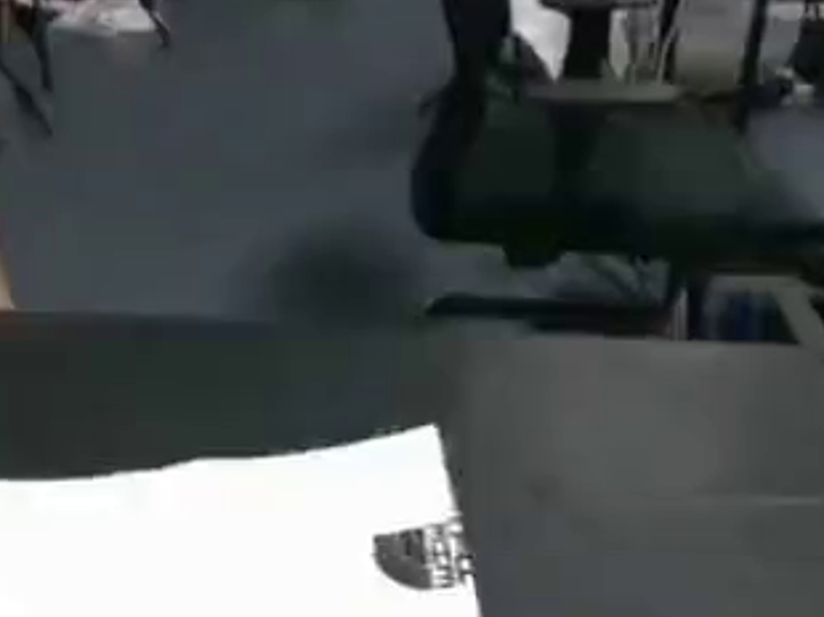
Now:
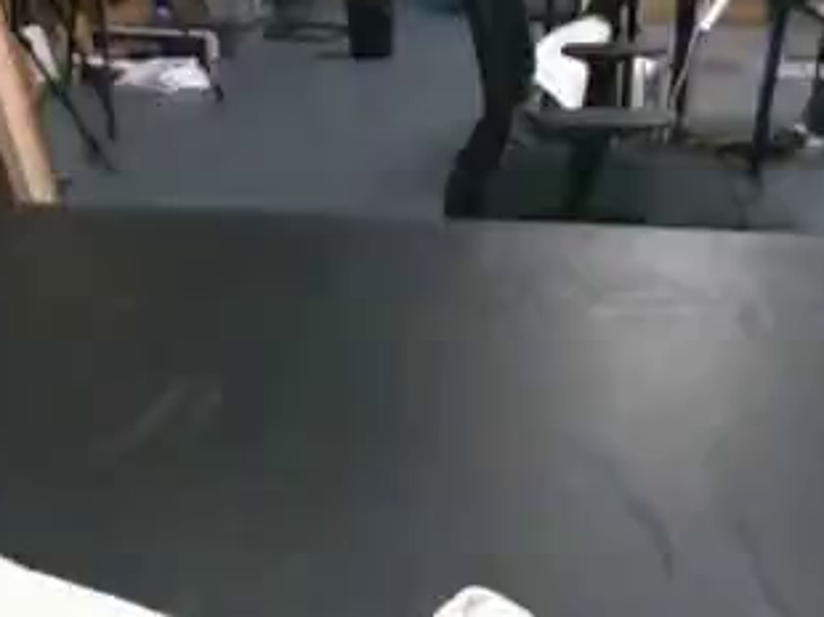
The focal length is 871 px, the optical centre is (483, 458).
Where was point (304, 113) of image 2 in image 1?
[258, 58]
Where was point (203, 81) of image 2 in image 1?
[147, 22]
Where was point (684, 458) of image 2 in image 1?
out of view
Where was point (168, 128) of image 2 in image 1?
[109, 81]
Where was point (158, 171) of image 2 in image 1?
[99, 127]
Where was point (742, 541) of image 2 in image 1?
out of view
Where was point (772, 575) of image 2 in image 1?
out of view
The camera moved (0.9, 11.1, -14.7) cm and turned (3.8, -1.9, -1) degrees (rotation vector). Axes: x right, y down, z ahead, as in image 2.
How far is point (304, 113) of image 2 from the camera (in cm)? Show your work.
Match in image 1: (258, 58)
Lens distortion: small
Corrected for the turn = (258, 58) rotated by (-3.8, 1.9, 1) degrees = (301, 125)
Parallax in y = 125 - 113 = 12 px
Pixels from centre = 125 - 458 = -333 px
Depth = (focal length * move down - pixels from centre * move ahead) / parallax = (871 * 11.1 - (-333) * (-14.7)) / 12 = (9668.1 - 4895.1) / 12 = 4773 / 12 = 397.8 cm
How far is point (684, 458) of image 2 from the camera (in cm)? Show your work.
Match in image 1: out of view, so can't triangulate
Estimated depth ≈ 31.4 cm
